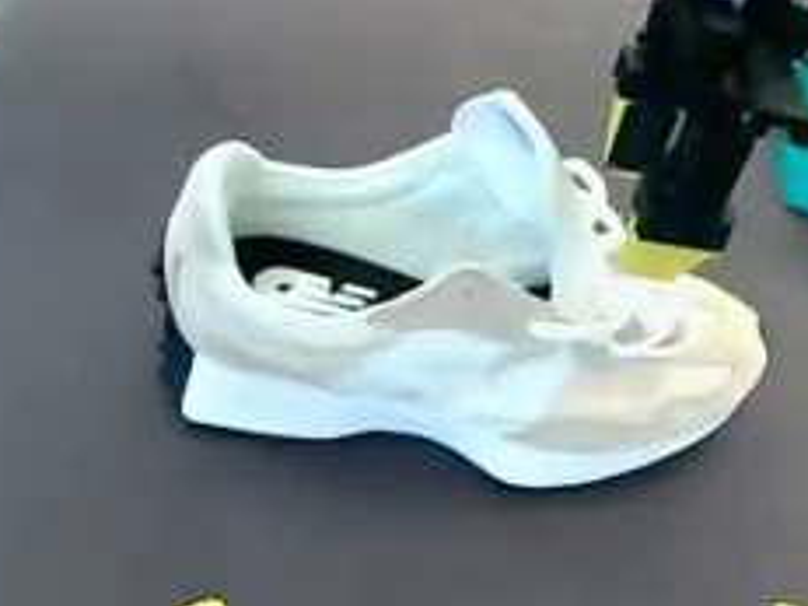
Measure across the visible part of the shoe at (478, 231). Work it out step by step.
Actual size ≈ 14.9 cm
Endpoints: (438, 442), (505, 91)
Apparent size = √((505 - 438)² + (442 - 91)²) = 357 px
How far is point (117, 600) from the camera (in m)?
0.269
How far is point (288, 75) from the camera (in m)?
0.469
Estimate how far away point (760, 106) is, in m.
0.149
